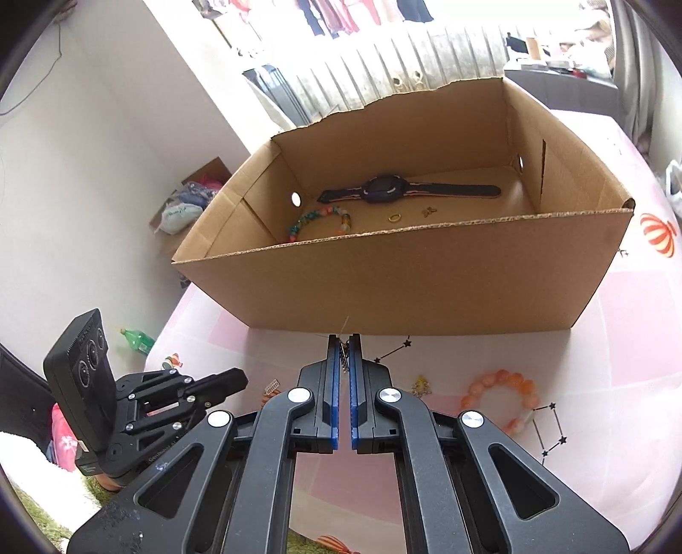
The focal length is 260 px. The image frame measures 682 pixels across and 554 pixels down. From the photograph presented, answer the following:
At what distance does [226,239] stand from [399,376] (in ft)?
0.669

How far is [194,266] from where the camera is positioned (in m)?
0.176

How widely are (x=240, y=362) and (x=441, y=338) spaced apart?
0.217 meters

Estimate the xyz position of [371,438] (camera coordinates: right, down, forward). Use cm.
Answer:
(0.7, 4.8, 6.5)

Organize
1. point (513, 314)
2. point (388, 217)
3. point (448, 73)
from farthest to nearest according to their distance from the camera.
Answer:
point (448, 73), point (388, 217), point (513, 314)

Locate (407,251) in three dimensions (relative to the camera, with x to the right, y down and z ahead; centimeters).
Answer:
(2.7, -1.0, 11.3)

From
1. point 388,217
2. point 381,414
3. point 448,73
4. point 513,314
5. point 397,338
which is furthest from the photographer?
point 448,73

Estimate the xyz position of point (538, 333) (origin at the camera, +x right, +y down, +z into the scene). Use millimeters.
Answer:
(149, 46, 160)

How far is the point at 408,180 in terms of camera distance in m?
0.305

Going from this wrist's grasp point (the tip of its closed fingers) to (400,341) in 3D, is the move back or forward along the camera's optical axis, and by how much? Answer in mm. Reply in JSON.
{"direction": "forward", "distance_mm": 78}

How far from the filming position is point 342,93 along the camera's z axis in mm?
2014

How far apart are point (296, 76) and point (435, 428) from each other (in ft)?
8.891

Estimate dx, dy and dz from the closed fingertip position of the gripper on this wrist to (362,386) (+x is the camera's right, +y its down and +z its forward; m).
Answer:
(0.004, 0.003, -0.043)

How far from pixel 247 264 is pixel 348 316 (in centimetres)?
8.4

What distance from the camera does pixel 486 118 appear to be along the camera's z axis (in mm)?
216

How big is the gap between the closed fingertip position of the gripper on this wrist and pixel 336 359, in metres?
0.028

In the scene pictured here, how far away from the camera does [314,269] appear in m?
0.144

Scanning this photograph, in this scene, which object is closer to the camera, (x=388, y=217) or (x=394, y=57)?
(x=388, y=217)

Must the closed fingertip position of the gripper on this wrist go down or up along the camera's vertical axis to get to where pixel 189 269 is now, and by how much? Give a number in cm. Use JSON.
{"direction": "up", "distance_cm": 4.1}

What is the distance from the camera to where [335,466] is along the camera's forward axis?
0.543 ft

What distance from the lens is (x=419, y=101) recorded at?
22.3 centimetres

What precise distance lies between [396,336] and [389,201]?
166 mm

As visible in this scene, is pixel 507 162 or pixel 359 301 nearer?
pixel 359 301

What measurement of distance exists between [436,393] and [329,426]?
131mm

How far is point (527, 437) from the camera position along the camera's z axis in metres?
0.121

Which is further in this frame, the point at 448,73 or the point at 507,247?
the point at 448,73

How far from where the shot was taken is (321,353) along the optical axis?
0.760ft
